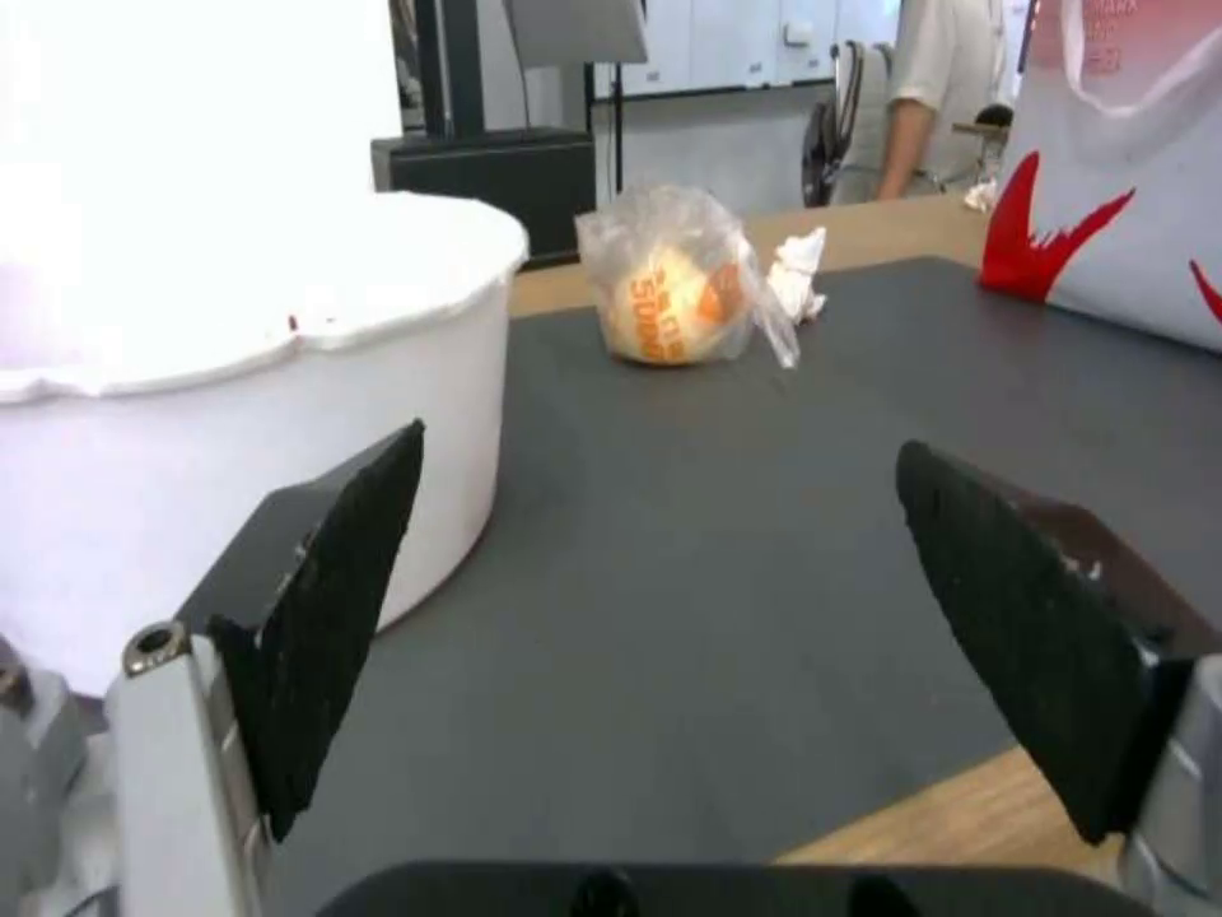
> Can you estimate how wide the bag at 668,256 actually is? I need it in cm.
The bag at 668,256: about 10 centimeters.
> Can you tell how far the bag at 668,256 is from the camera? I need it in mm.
Maybe 369 millimeters.
